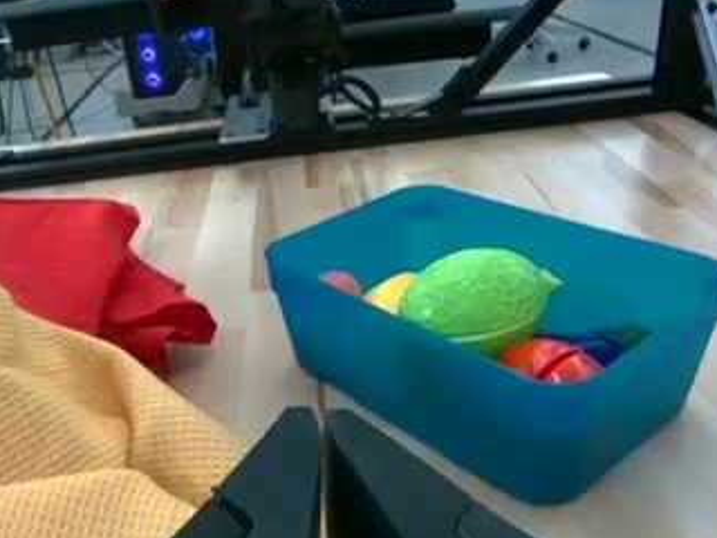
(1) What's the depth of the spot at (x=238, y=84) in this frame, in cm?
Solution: Along the camera's viewing axis, the spot at (x=238, y=84) is 72.5 cm out.
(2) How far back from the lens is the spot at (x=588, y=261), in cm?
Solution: Along the camera's viewing axis, the spot at (x=588, y=261) is 39.6 cm out.
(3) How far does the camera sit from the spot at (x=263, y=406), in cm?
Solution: The estimated depth of the spot at (x=263, y=406) from the camera is 39.4 cm.
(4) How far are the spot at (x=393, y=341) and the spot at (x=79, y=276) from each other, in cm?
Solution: distance from the spot at (x=393, y=341) to the spot at (x=79, y=276) is roughly 15.5 cm
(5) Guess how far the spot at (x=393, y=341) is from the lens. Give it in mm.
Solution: The range from the camera to the spot at (x=393, y=341) is 329 mm.
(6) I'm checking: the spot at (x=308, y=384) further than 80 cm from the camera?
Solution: Nope
